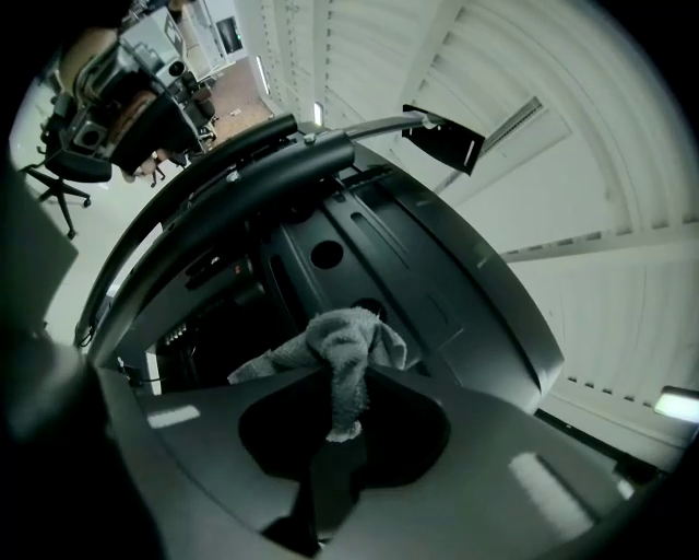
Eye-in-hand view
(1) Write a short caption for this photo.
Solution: Fisheye view of a towel draped inside dark equipment
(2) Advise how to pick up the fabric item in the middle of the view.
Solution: Pinch a raised fold of the cloth and lift it slowly so it doesn't snag on the dark edges around it.
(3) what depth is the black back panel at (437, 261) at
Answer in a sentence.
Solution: The depth is 22.6 cm.
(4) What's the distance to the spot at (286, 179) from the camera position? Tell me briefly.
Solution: 14.7 cm, roughly.
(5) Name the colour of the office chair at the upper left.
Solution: The office chair is black.
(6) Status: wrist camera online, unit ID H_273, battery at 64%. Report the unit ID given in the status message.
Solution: H_273
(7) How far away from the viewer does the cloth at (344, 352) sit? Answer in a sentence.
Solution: The camera is 9.2 cm from the cloth at (344, 352).
